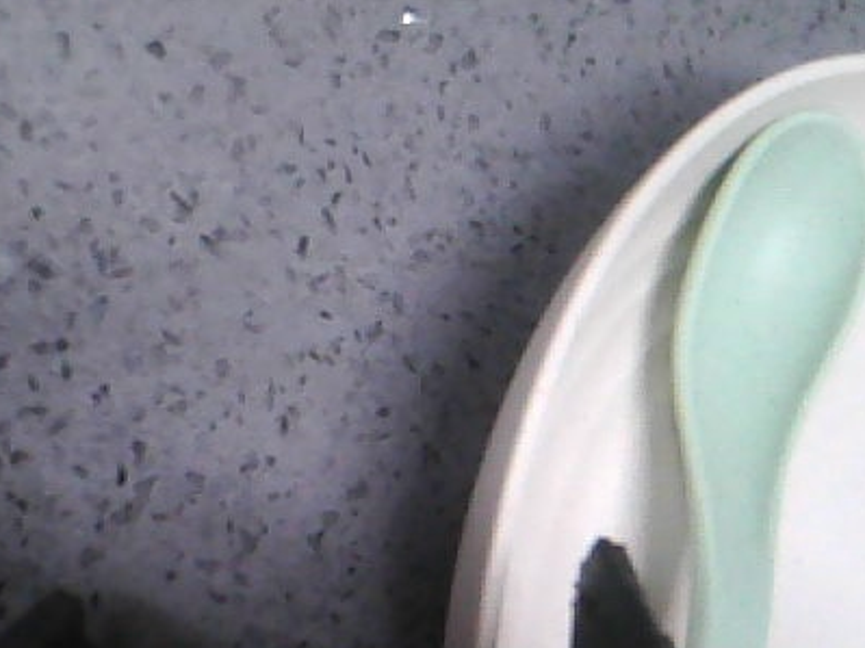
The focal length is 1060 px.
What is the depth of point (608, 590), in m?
0.114
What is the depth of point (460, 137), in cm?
17.3
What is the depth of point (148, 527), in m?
0.138
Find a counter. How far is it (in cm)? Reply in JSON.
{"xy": [55, 306], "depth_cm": 13.5}
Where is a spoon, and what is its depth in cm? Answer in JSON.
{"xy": [759, 391], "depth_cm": 17.9}
